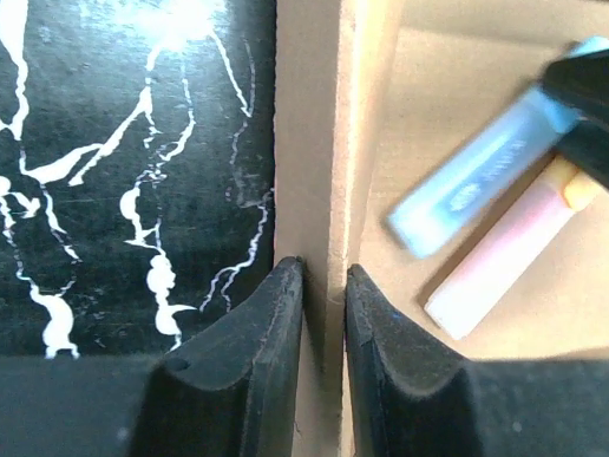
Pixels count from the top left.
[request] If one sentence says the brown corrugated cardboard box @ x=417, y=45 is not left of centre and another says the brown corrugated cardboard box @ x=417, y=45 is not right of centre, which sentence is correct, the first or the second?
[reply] the first
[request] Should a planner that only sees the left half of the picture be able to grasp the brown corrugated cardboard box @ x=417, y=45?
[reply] no
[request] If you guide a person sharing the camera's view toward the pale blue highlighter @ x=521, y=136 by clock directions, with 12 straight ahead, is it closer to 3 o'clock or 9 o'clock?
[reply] 3 o'clock
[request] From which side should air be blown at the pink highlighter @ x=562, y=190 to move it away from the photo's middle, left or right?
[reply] left
